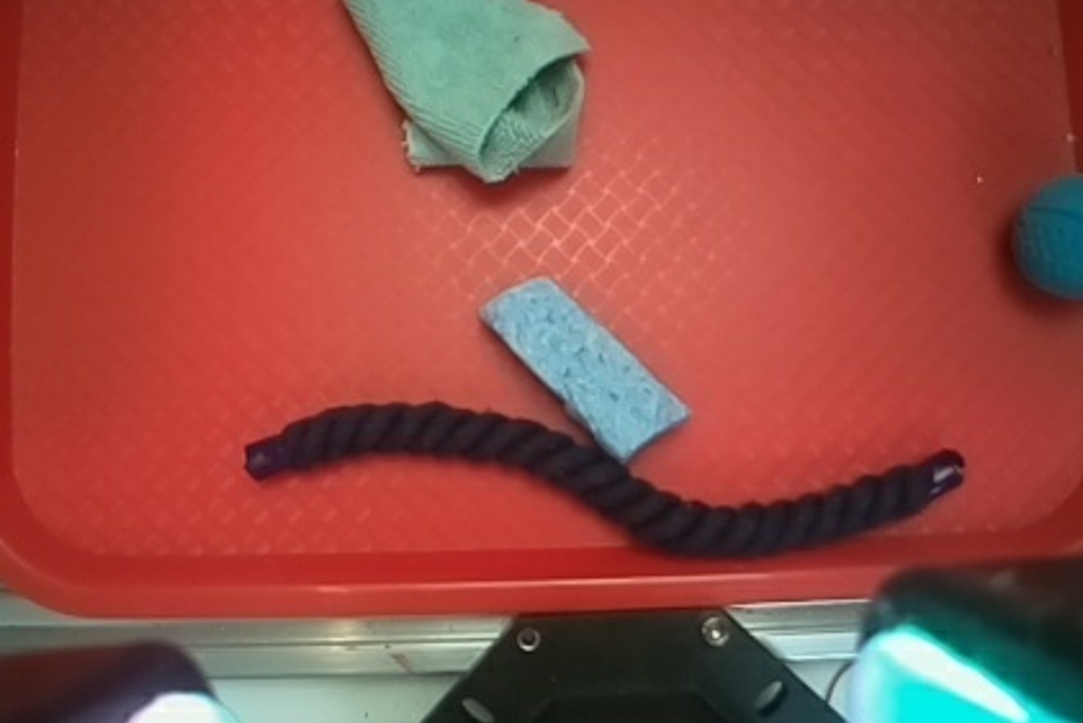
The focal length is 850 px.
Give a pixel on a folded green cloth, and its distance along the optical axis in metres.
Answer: (469, 63), 0.292 m
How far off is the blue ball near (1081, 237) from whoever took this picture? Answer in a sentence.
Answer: That's 0.286 m.
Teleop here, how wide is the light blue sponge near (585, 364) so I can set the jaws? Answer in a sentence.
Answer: I'd put it at 0.030 m.
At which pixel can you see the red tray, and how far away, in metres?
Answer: (163, 279), 0.309 m
